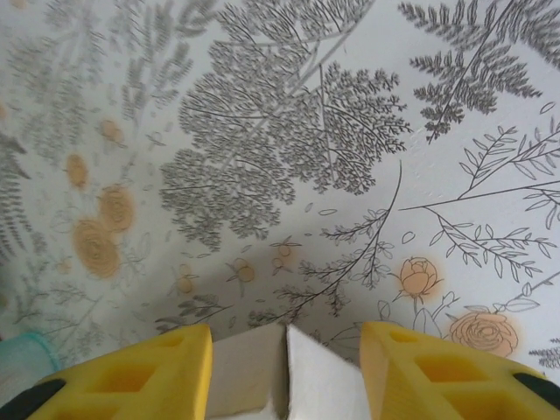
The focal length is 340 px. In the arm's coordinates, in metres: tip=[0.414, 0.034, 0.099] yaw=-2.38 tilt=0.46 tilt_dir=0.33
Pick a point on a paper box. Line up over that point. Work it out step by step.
Paper box: at (273, 372)
Where the gripper would land: (354, 242)
Error right in the image ~ -0.004 m
Error up in the image ~ -0.010 m
Image right, in the arm's axes = (cos(yaw), sin(yaw)) = (cos(-2.38), sin(-2.38)) = (-0.724, -0.690)
Image up, in the arm's axes = (-sin(yaw), cos(yaw)) = (0.690, -0.724)
Move = error right * image right + error up * image up = -0.004 * (-0.724, -0.690) + (-0.010) * (0.690, -0.724) = (-0.004, 0.010) m
New position = tip + move = (0.414, 0.034) + (-0.004, 0.010) = (0.410, 0.044) m
Length of the move = sqrt((-0.004)**2 + 0.010**2) = 0.011 m
Lined up before the move (within 0.02 m)? 0.011 < 0.02, so yes
